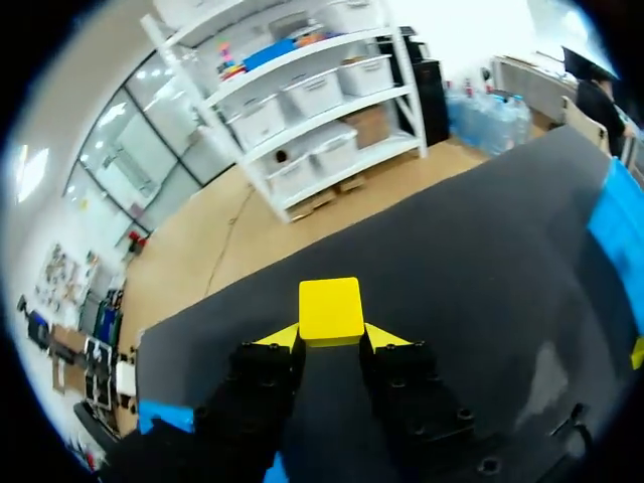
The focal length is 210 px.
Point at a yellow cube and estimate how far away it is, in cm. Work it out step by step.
Position in the image: (332, 321)
Edges: (299, 315), (361, 310)
Span in pixels = √((361 − 299)² + (315 − 310)²) = 62 px
True span ≈ 3.1 cm
Distance from the camera = focal length × true span ÷ span in pixels = 210 × 3.1 ÷ 62 = 10.5 cm
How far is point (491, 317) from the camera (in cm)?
13.7
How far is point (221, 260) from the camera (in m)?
1.512
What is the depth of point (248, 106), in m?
1.012
